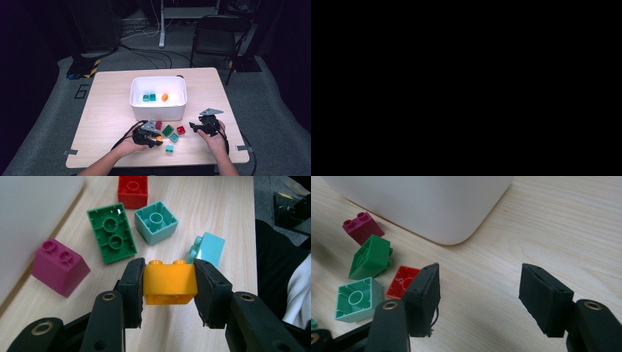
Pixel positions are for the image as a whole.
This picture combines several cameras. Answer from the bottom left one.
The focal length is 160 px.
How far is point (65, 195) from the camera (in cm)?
15.3
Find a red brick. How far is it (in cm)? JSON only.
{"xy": [132, 190], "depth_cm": 16.9}
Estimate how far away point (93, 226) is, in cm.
13.7
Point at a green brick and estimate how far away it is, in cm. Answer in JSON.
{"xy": [112, 232], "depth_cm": 14.7}
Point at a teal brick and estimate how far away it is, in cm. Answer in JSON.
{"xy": [156, 221], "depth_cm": 16.4}
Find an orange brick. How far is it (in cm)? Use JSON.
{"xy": [169, 281], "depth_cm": 9.4}
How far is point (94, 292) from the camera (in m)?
0.14
